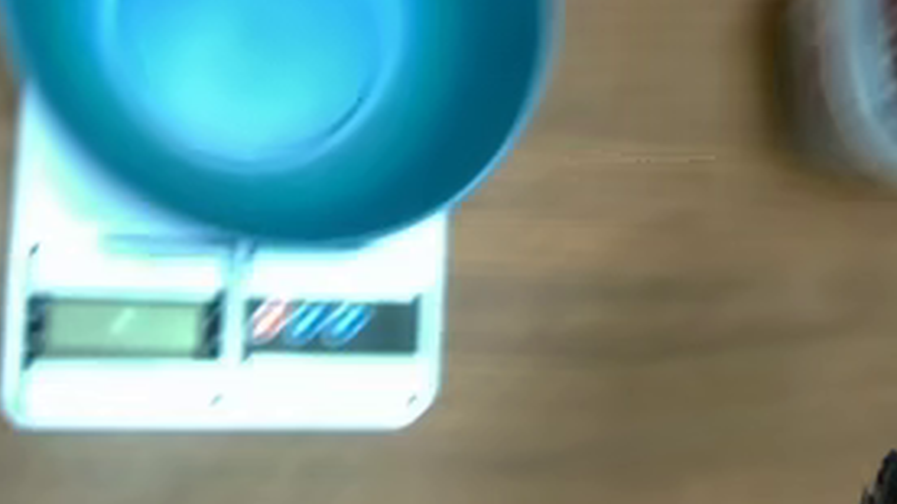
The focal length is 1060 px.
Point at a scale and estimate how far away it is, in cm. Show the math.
Position in the image: (180, 326)
Opposite edges: (7, 258), (444, 289)
Size in the image = sqrt((444 - 7)^2 + (289 - 258)^2) = 438 px
Real size: about 15.6 cm
Distance = focal length * real size / size in the image = 1060 * 15.6 / 438 = 37.8 cm
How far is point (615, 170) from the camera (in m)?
0.446
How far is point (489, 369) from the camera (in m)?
0.417
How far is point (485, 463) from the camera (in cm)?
41.0
